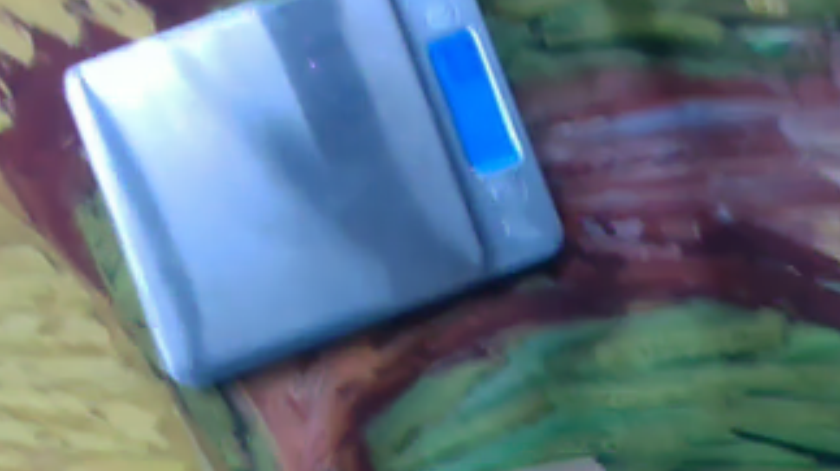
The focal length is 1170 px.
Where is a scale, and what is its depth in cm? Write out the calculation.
Pixel: (300, 128)
Edges: (121, 233), (508, 88)
Span in the image = sqrt((508 - 121)^2 + (233 - 88)^2) = 413 px
Physical span ≈ 12.6 cm
Distance from the camera = focal length * physical span / span in the image = 1170 * 12.6 / 413 = 35.7 cm
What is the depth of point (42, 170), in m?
0.370
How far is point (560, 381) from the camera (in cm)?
35.9
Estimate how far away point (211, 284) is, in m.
0.355
